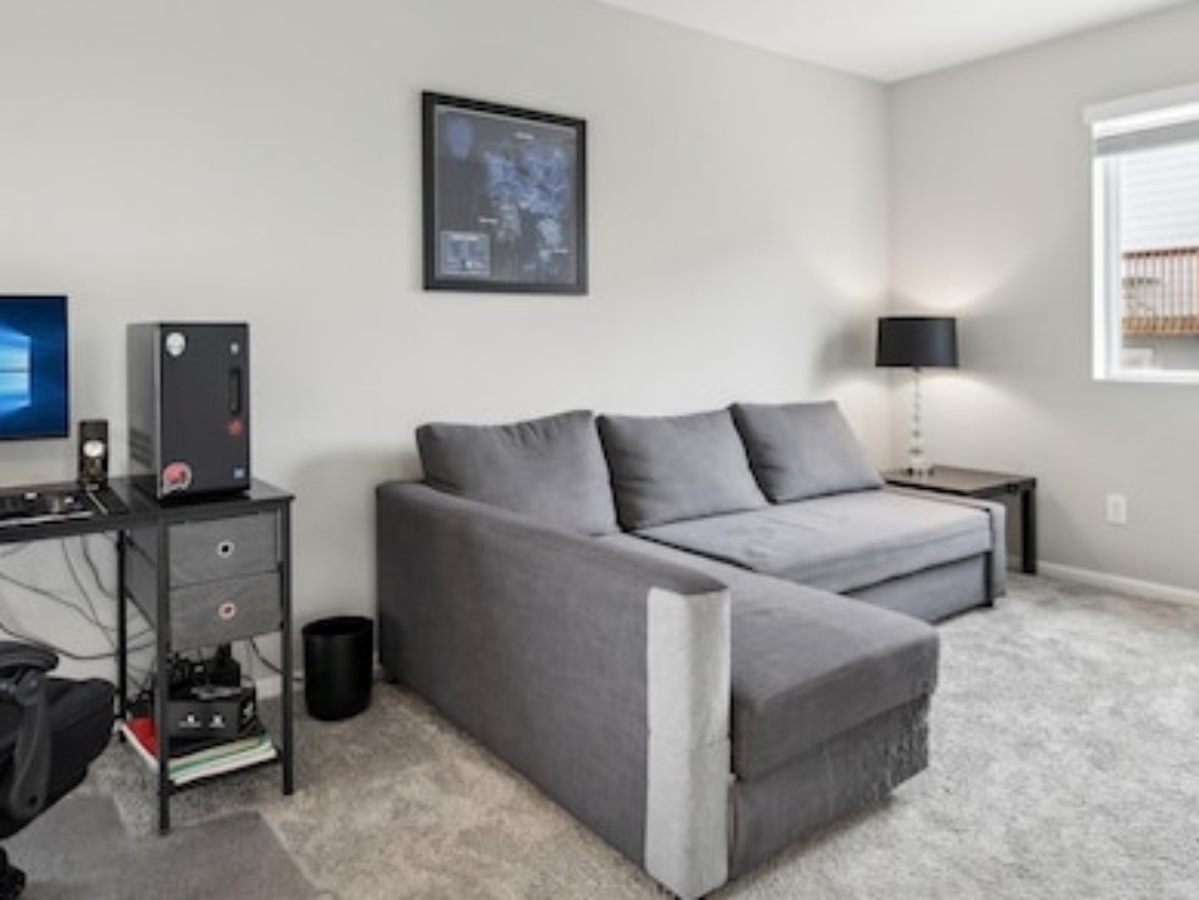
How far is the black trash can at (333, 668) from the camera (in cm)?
266.6
